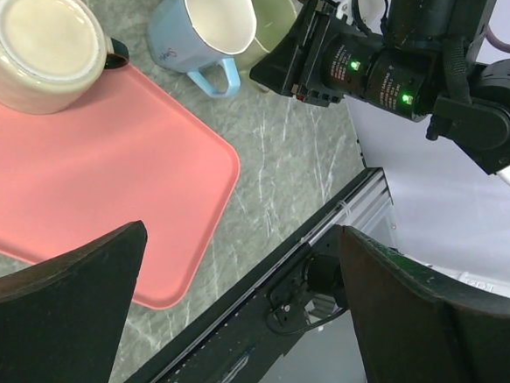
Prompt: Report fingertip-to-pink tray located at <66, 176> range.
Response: It's 10.2 in.

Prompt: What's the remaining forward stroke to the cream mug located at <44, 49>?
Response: Roughly 6.0 in.

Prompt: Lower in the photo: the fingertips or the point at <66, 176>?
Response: The fingertips are lower in the photo.

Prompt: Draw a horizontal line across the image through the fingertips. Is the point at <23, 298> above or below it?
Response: In the image, the point at <23, 298> is below the fingertips.

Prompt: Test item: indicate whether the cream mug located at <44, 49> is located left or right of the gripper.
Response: Pretty sure it's left.

